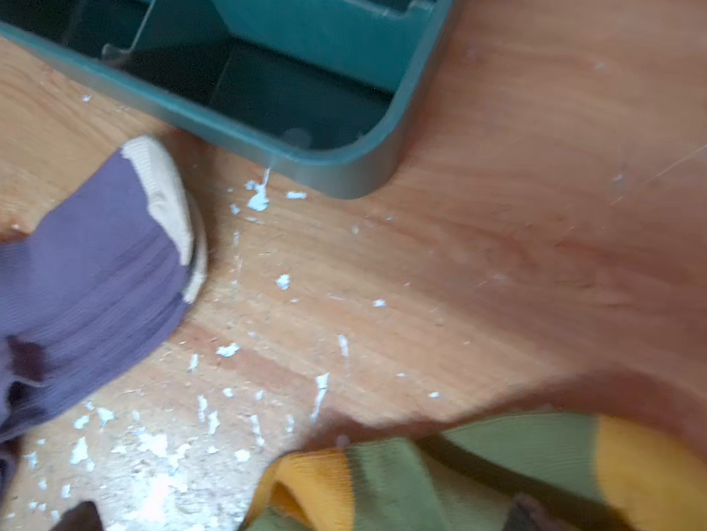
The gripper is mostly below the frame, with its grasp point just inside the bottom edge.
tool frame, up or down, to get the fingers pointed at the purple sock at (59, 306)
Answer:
For pointing at the purple sock at (59, 306), the required vertical shift in the gripper's frame is down.
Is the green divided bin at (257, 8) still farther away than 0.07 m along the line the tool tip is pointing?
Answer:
Yes
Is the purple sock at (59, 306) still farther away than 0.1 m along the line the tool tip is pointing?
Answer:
Yes
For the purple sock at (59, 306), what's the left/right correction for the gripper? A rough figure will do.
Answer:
Maybe 13 cm left.
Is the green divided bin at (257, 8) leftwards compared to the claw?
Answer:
Yes
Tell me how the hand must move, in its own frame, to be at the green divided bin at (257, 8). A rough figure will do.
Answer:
It's 2 cm left, 9 cm up and 17 cm forward in the gripper's frame.
